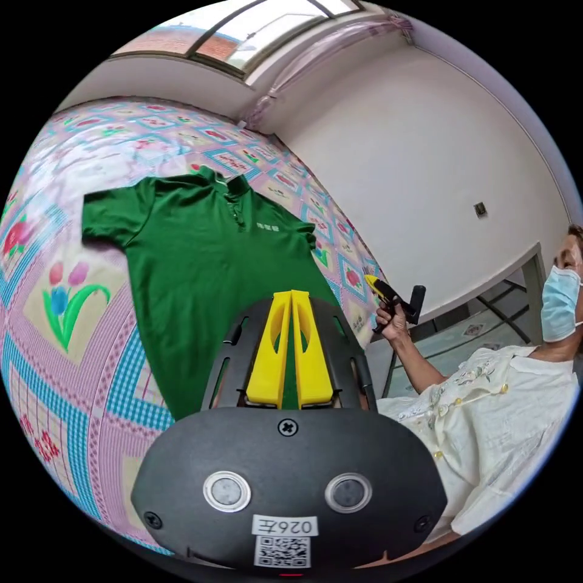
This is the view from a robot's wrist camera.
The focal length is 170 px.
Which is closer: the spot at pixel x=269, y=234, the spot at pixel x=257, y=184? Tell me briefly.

The spot at pixel x=269, y=234, I think.

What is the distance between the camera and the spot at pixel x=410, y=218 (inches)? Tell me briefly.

The spot at pixel x=410, y=218 sits about 40.5 in away.

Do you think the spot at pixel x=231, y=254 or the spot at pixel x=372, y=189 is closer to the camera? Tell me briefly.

It's the spot at pixel x=231, y=254.

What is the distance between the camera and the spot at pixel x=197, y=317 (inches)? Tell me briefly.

Close to 10.7 in.

